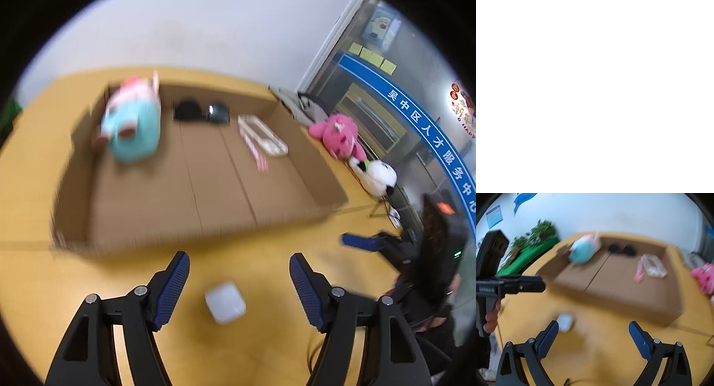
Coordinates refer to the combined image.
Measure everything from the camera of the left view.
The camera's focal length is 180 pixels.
Q: Taking the small white case near (225, 302) as the closer one, how much farther is the white phone case near (263, 135) (inches)? Digits only.
A: 9.8
Q: What is the direct line distance between the pink plush near (339, 138) and the white plush near (375, 177) (inches)? Digits only.
A: 6.9
Q: Find the distance between the white plush near (375, 177) and the camera. I need it in inches. Digits only.
A: 18.5
Q: Is pixel (210, 336) or is the pink pen near (256, 153) the farther one from the camera?
A: pink pen near (256, 153)
Q: Would you say pixel (183, 292) or the pink plush near (339, 138) is farther from the camera?
A: pink plush near (339, 138)
